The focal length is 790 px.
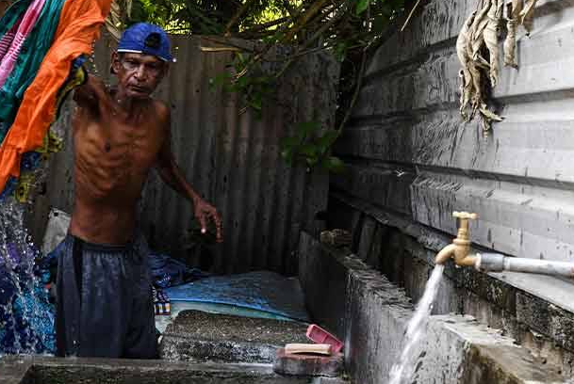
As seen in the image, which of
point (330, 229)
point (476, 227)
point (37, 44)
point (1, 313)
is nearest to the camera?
point (476, 227)

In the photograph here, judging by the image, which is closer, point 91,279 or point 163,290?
point 91,279

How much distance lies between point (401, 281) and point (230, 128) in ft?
8.44

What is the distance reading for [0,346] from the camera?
4.98m

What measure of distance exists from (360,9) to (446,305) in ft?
5.64

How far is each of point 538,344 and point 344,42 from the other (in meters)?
3.49

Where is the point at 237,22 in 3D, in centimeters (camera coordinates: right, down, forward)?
(-50, -169, 786)

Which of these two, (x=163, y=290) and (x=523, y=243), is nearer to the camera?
(x=523, y=243)

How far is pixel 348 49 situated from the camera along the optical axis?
6029 mm

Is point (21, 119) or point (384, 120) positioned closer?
point (21, 119)

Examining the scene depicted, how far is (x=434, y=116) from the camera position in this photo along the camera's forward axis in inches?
164

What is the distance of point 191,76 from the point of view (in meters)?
6.60

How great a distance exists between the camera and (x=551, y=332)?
104 inches

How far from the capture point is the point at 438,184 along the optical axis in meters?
3.98

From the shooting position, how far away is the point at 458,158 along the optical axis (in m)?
3.66

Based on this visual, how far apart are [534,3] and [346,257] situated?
2709 mm

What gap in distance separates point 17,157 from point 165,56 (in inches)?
40.4

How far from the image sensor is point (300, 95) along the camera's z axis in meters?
6.66

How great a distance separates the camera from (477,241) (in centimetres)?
333

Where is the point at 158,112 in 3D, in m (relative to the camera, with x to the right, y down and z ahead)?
(-0.79, -0.49, 4.83)

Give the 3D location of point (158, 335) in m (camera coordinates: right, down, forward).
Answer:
(-0.82, 0.92, 4.94)

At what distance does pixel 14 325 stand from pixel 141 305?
38.0 inches

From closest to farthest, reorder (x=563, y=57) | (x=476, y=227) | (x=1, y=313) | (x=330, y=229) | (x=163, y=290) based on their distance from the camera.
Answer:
(x=563, y=57) < (x=476, y=227) < (x=1, y=313) < (x=163, y=290) < (x=330, y=229)
